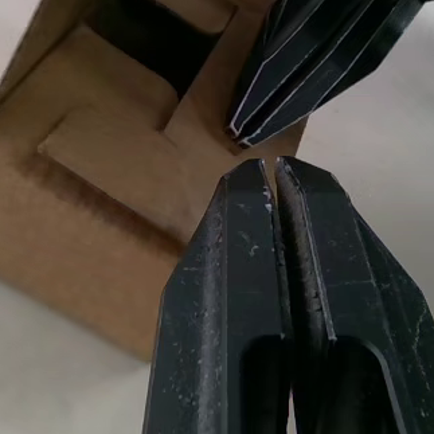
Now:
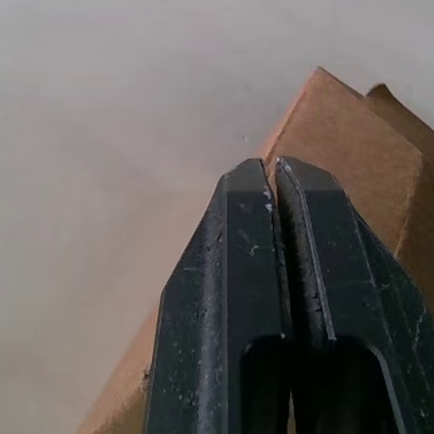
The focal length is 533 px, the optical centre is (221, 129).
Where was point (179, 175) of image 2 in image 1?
hidden
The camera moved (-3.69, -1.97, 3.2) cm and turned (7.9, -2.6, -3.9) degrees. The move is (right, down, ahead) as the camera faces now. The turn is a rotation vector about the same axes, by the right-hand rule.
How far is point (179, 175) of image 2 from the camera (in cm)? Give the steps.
Match in image 1: hidden, so can't triangulate
Depth by eye ≈ 17.0 cm
